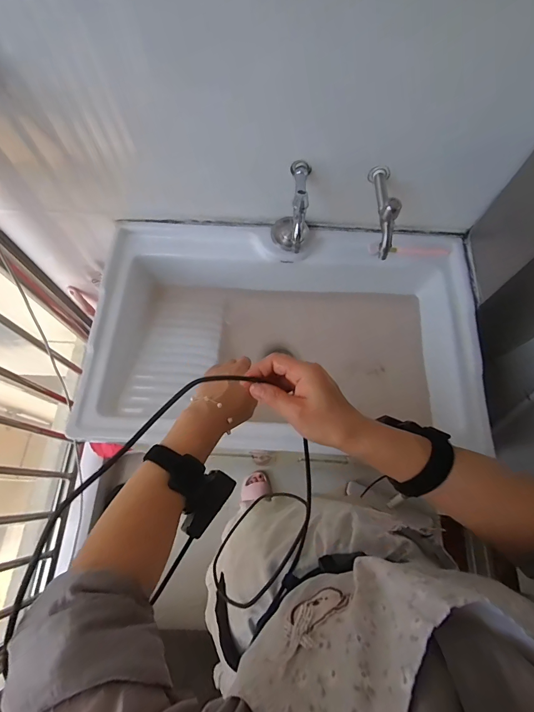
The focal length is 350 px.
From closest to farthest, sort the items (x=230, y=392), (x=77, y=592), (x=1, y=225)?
(x=77, y=592) < (x=230, y=392) < (x=1, y=225)

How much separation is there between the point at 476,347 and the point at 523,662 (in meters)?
0.631

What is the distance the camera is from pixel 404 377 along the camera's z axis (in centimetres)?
87.1

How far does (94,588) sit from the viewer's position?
243 millimetres

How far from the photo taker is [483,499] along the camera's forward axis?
308mm

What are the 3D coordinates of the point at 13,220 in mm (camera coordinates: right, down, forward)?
(-690, -369, 939)

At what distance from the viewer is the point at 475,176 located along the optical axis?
731 mm

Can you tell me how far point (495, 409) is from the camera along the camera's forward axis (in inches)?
36.67

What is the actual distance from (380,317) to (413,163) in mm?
375

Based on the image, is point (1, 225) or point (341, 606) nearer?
point (341, 606)

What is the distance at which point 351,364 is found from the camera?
897mm

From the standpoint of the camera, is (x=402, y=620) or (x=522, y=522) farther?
(x=522, y=522)

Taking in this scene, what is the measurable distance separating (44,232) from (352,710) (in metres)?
1.187

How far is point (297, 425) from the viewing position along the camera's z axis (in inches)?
12.51

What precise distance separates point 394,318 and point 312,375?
0.613 metres

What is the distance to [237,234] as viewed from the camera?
803 mm

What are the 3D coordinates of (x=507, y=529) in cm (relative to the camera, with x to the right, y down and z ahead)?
(20.6, 14.8, 29.7)

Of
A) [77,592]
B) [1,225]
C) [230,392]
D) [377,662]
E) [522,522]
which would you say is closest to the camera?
[377,662]

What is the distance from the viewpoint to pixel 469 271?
0.794m

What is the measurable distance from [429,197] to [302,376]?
0.755 metres

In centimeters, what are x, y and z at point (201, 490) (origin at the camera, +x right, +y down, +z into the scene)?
(-6.7, 13.8, 35.6)

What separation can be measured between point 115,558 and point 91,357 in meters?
0.524

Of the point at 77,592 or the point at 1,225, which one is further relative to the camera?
the point at 1,225
